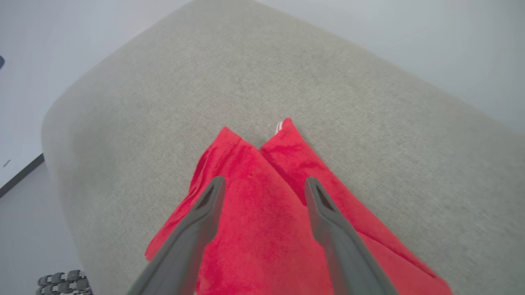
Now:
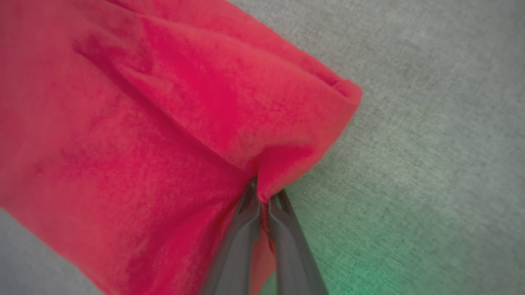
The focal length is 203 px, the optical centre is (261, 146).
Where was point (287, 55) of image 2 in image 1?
[403, 254]
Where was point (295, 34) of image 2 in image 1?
[406, 239]
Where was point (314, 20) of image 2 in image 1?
[417, 233]
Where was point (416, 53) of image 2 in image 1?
[475, 269]
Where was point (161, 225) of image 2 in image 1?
out of view
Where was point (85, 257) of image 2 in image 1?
out of view
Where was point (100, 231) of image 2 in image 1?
out of view
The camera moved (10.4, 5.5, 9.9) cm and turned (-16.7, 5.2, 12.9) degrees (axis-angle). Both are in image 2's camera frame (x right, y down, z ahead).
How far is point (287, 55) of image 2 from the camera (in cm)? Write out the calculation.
In image 1: (403, 254)
Lens distortion: small
Without the rotation = (403, 254) rotated by (16.7, -5.2, -12.9) degrees = (379, 156)
Shift in y = 156 - 55 = 101 px
Pixels from centre = 156 - 146 = 10 px
Depth = (focal length * move down - pixels from centre * move ahead) / shift = (203 * 5.5 - 10 * 9.9) / 101 = (1116.5 - 99) / 101 = 1017.5 / 101 = 10.1 cm
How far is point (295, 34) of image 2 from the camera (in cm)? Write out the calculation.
In image 1: (406, 239)
Lens distortion: small
Without the rotation = (406, 239) rotated by (16.7, -5.2, -12.9) degrees = (381, 144)
Shift in y = 144 - 34 = 110 px
Pixels from centre = 144 - 146 = -2 px
Depth = (focal length * move down - pixels from centre * move ahead) / shift = (203 * 5.5 - (-2) * 9.9) / 110 = (1116.5 - (-19.8)) / 110 = 1136.3 / 110 = 10.3 cm
